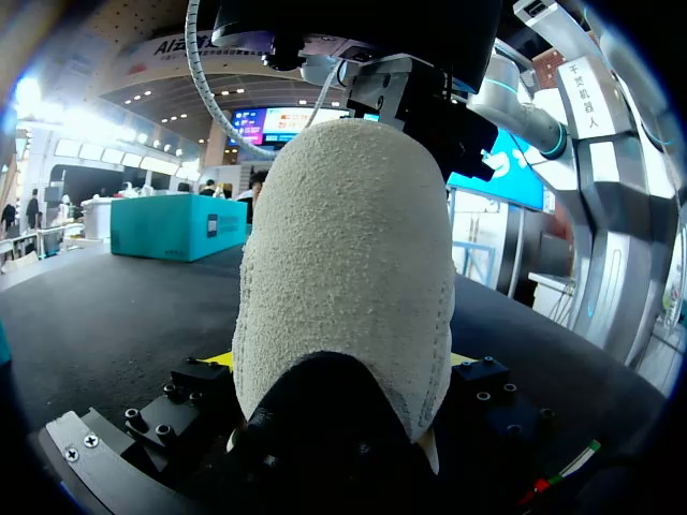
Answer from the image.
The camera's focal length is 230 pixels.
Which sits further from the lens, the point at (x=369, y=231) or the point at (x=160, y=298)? the point at (x=160, y=298)
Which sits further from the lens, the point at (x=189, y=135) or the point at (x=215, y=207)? the point at (x=189, y=135)
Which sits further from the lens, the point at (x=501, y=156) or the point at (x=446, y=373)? the point at (x=501, y=156)
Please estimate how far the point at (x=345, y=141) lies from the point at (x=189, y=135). roughly 7902 millimetres
